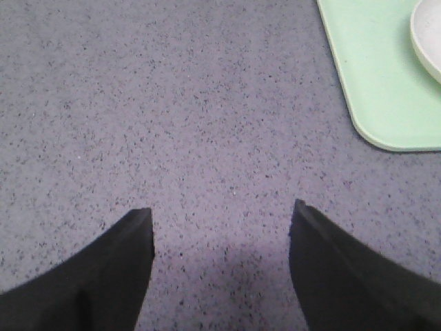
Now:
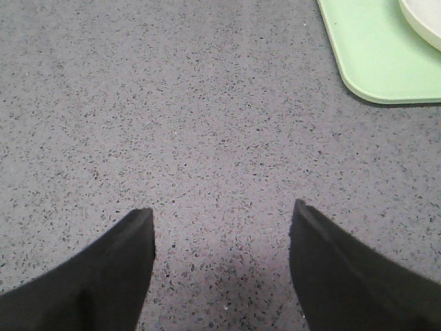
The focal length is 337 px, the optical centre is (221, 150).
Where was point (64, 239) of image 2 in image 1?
hidden
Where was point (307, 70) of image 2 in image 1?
[316, 111]
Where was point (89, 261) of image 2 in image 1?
on the gripper
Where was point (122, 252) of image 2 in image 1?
on the gripper
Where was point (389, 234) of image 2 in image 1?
hidden
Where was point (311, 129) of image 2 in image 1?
[319, 176]
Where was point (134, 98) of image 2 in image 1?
[143, 138]
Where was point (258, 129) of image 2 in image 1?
[266, 175]
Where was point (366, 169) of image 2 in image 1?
[375, 221]
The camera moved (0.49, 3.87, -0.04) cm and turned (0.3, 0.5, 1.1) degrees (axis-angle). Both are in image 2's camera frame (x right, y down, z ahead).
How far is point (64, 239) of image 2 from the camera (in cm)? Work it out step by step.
Same point in image 1: hidden, so can't triangulate
Depth ≈ 23.4 cm
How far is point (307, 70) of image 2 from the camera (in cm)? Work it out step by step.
Same point in image 1: (316, 111)
Lens distortion: small
With the camera's turn undone = (316, 111) rotated by (-0.3, -0.5, -1.1) degrees = (312, 111)
Shift in y = 111 − 70 = 41 px
Pixels from centre = 111 − 150 = -39 px
Depth = (focal length × move down − pixels from centre × move ahead) / shift = (337 × 3.87 − (-39) × (-0.04)) / 41 = (1304.19 − 1.56) / 41 = 1302.63 / 41 = 31.8 cm
